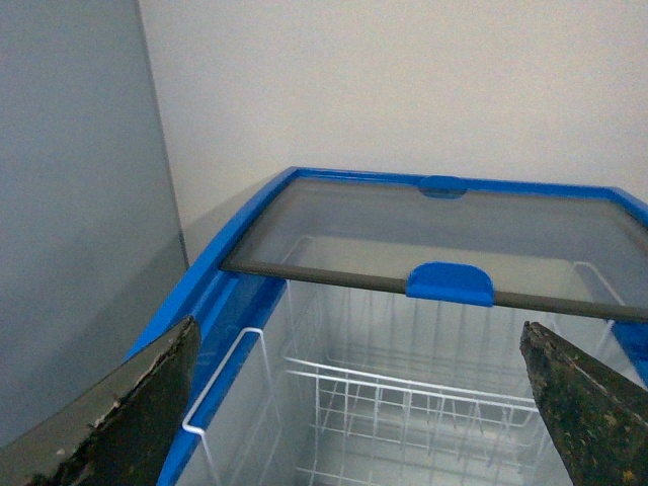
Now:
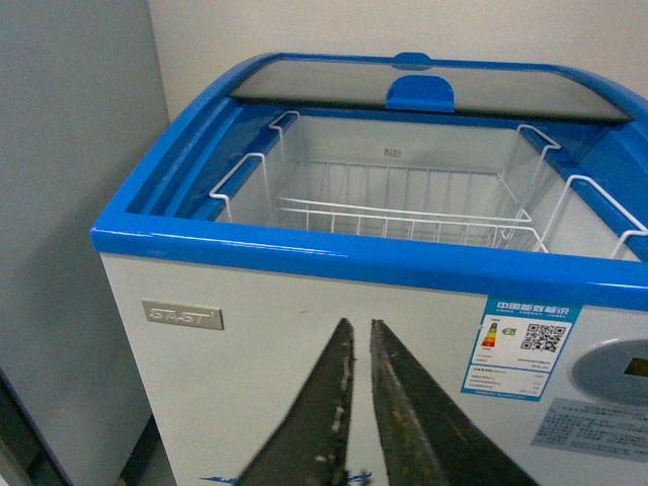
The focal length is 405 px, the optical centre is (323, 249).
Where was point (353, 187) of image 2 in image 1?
[377, 313]
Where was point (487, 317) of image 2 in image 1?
out of view
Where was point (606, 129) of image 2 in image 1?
out of view
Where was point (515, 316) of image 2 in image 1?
out of view
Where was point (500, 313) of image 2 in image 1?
out of view
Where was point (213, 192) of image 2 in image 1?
[186, 422]
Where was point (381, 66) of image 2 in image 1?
[408, 190]
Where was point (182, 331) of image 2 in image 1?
out of view
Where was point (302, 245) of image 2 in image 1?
out of view
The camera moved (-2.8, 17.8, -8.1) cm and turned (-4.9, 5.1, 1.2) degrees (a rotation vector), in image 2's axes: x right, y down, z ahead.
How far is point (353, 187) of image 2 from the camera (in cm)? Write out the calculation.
In image 1: (377, 313)
Lens distortion: small
With the camera's turn undone = (377, 313) rotated by (4.9, -5.1, -1.2) degrees = (341, 277)
Shift in y = 277 - 187 = 90 px
Pixels from centre = 277 - 249 = 28 px
Depth = (focal length · move down - pixels from centre · move ahead) / shift = (405 · 17.8 - 28 · (-8.1)) / 90 = (7209 - (-226.8)) / 90 = 7435.8 / 90 = 82.6 cm
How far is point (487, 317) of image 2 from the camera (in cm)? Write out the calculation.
In image 1: out of view, so can't triangulate
Estimated depth ≈ 29.6 cm
